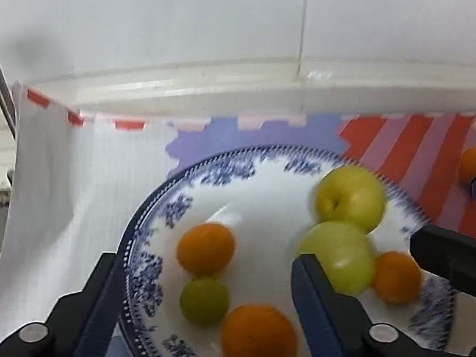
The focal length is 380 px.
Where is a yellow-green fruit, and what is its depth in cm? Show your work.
Pixel: (204, 301)
Edges: (179, 301), (229, 301)
Size in the image = 229 - 179 = 50 px
Real size ≈ 2.8 cm
Depth = focal length · real size / size in the image = 380 · 2.8 / 50 = 21.3 cm
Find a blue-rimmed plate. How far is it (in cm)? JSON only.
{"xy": [258, 190], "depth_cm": 28.0}
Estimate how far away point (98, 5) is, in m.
0.273
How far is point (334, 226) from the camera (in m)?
0.203
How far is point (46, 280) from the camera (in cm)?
23.9
